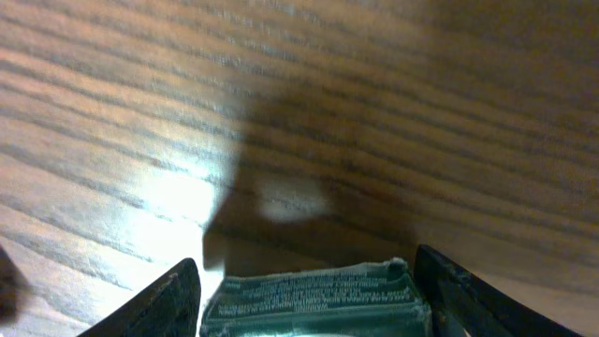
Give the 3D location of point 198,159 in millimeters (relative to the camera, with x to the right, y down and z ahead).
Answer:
(-30, -2, 93)

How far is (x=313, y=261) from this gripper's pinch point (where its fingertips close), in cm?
0.9

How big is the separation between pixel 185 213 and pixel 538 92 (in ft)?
0.363

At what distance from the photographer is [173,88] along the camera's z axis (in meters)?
0.089

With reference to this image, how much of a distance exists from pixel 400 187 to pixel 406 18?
48 millimetres

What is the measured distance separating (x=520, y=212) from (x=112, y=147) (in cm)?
12.8

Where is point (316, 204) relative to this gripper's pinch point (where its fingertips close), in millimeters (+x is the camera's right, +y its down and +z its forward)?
(6, -23, 0)

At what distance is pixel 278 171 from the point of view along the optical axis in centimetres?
9.3

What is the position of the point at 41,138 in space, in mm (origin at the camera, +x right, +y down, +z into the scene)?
(-80, -9, 94)

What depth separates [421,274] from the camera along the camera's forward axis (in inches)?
3.38

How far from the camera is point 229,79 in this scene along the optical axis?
0.286 feet

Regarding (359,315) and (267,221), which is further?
(267,221)

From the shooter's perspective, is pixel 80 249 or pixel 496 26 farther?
pixel 80 249

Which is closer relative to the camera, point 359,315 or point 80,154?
point 359,315

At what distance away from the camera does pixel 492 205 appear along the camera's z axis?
0.093 metres

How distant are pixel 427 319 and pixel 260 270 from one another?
5.2 cm

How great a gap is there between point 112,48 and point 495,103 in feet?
0.362

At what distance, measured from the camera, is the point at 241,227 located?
0.323 feet

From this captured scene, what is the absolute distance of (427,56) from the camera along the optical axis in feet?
0.273

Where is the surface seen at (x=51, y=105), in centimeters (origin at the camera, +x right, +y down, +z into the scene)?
(-7.4, -1.9, 9.1)

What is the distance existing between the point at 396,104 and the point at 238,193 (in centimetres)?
5.4

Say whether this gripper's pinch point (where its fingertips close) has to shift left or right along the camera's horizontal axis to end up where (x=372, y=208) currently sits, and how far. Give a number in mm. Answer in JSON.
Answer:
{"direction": "right", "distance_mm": 24}

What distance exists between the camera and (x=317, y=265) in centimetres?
10.0

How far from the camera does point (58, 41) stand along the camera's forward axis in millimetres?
87
